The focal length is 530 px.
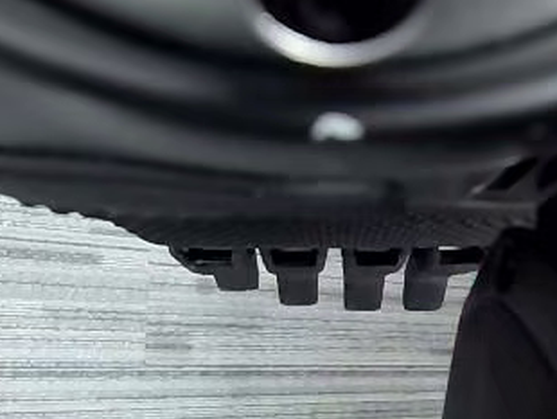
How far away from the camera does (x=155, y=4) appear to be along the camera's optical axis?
47 mm

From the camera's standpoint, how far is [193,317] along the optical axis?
62.0 cm

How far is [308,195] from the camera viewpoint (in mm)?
63

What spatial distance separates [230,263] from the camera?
127mm

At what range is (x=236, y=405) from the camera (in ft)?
1.95

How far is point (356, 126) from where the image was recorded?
2.03 inches

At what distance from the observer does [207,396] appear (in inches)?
23.20

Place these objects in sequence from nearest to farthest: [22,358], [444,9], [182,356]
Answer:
1. [444,9]
2. [22,358]
3. [182,356]

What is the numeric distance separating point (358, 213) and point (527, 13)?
0.106 feet

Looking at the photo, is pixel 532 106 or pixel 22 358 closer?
pixel 532 106

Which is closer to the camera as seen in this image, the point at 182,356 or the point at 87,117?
the point at 87,117

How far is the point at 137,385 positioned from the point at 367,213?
560mm

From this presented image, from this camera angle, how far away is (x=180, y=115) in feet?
0.17

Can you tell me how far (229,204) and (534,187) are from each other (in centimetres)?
3.6

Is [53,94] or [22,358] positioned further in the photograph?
[22,358]

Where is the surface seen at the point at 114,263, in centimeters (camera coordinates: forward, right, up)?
(61.6, -18.0, -6.3)

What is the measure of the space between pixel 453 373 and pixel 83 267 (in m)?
0.58

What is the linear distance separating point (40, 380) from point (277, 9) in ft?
1.92

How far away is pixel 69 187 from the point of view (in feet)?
0.21

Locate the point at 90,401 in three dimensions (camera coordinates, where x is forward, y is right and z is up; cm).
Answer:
(55.3, -19.4, -19.9)

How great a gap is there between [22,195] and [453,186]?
0.05 meters

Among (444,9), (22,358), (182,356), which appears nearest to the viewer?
(444,9)

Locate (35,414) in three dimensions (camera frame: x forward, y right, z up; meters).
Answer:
(0.533, -0.240, -0.203)
